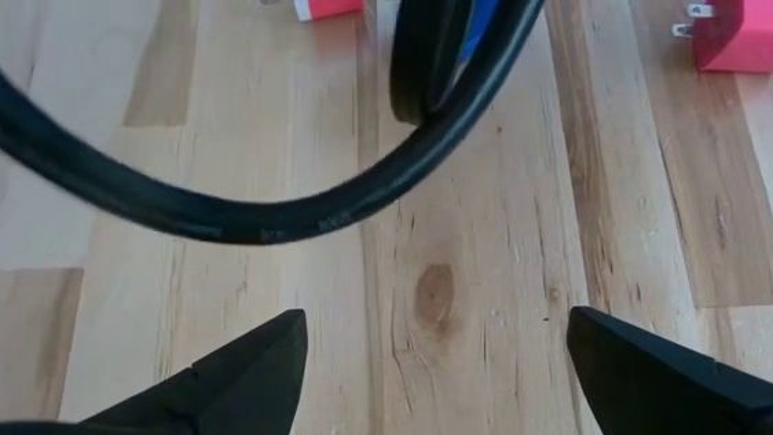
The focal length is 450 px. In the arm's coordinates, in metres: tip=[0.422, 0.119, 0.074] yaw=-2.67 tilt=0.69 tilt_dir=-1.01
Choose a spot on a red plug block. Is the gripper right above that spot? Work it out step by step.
Red plug block: pixel (755, 35)
Where the gripper would land: (444, 356)
Gap right in the picture ≈ 0.140 m
Gap up in the picture ≈ 0.133 m
Picture right, in the arm's axes = (cos(yaw), sin(yaw)) = (cos(-2.67), sin(-2.67)) = (-0.891, -0.454)
Picture up, in the arm's axes = (-sin(yaw), cos(yaw)) = (0.454, -0.891)
Move = gap right · picture right + gap up · picture up = 0.140 · (-0.891, -0.454) + 0.133 · (0.454, -0.891) = (-0.064, -0.182) m
New position = tip + move = (0.422, 0.119) + (-0.064, -0.182) = (0.358, -0.063) m
Length of the move = √((-0.064)² + (-0.182)²) = 0.193 m
Lined up (within 0.02 m)? 0.193 ≥ 0.02, so no
